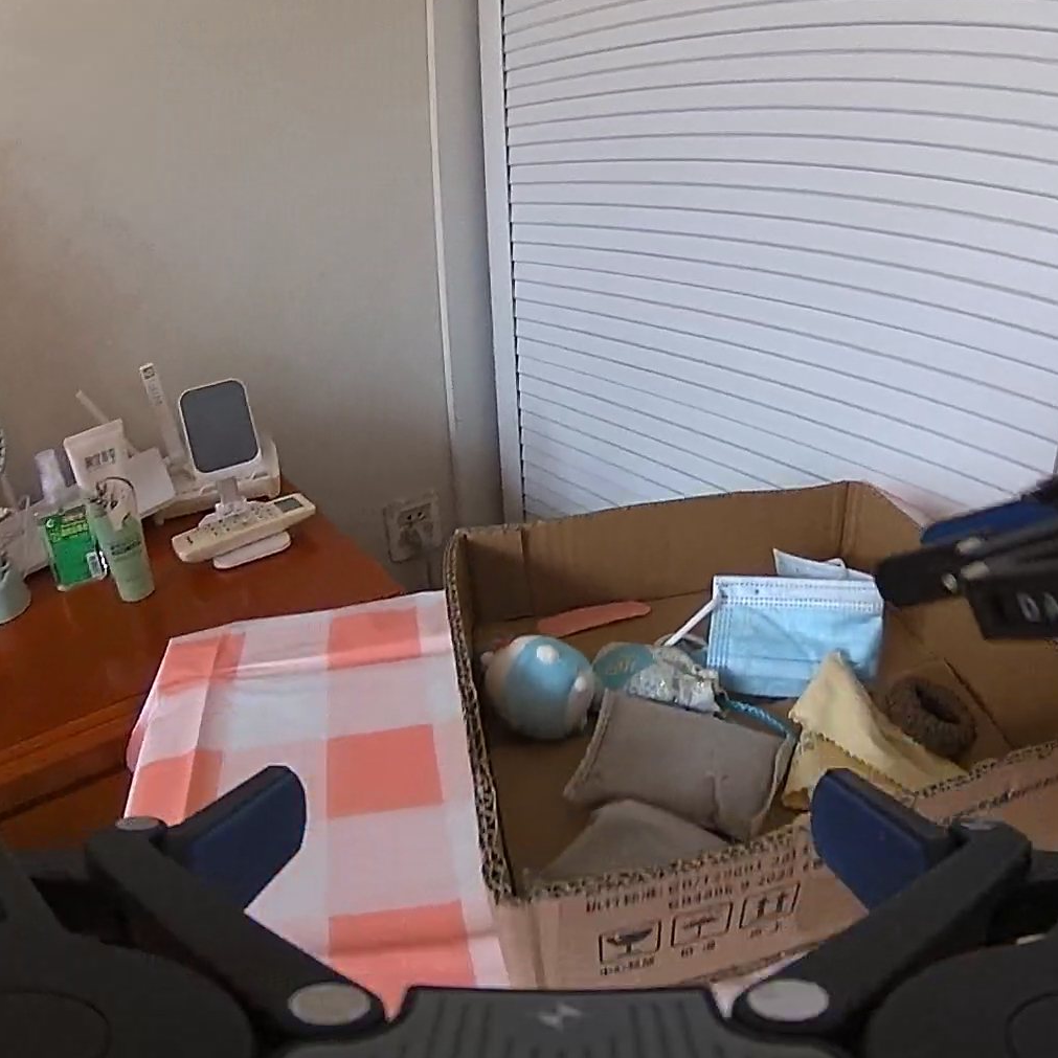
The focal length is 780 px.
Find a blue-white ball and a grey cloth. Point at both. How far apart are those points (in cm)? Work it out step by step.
Blue-white ball: at (541, 682), depth: about 33.5 cm
Grey cloth: at (715, 772), depth: about 30.7 cm
Offset in the image plane: about 7.9 cm
Depth offset = 33.5 - 30.7 = 2.8 cm
Straight-line distance = sqrt(offset in the image plane^2 + depth offset^2) = sqrt(7.9^2 + 2.8^2) = 8.4 cm
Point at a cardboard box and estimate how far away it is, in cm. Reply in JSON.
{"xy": [738, 909], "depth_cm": 23.6}
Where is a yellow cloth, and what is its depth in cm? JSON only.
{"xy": [842, 729], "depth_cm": 32.2}
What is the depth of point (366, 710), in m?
0.406
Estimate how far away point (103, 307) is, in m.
0.721
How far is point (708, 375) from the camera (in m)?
0.740
